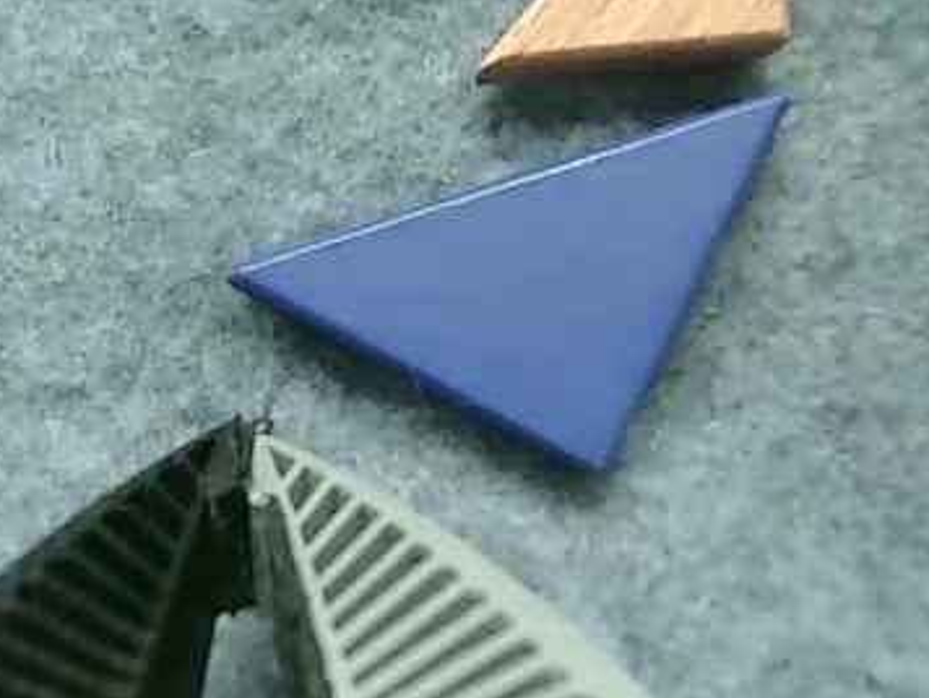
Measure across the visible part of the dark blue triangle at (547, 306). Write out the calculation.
Real size ~ 3.3 cm
Endpoints: (506, 180), (600, 470)
Apparent size = sqrt((600 - 506)**2 + (470 - 180)**2) = 305 px
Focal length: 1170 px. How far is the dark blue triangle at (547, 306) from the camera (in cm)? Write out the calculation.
Depth = focal length * real size / apparent size = 1170 * 3.3 / 305 = 12.7 cm
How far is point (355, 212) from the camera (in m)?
0.141
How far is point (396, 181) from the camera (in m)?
0.141
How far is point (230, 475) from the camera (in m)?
0.120
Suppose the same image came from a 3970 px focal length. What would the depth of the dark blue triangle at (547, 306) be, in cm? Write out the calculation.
Depth = focal length * real size / apparent size = 3970 * 3.3 / 305 = 43.0 cm
